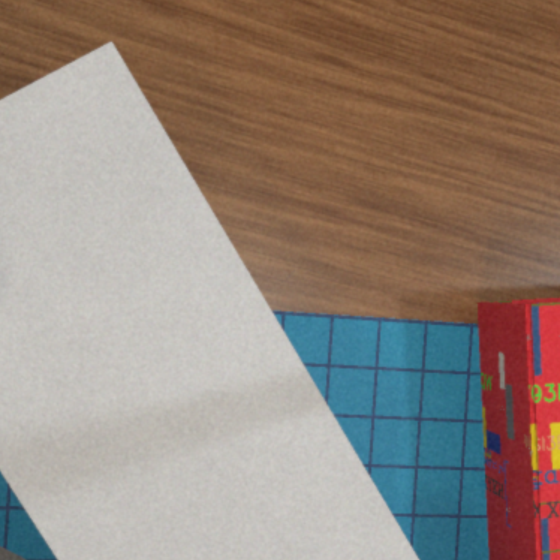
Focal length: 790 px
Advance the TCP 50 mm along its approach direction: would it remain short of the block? no
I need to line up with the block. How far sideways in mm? 34 left
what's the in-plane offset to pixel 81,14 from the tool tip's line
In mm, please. 55 left and 70 up
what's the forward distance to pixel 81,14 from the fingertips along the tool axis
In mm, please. 96
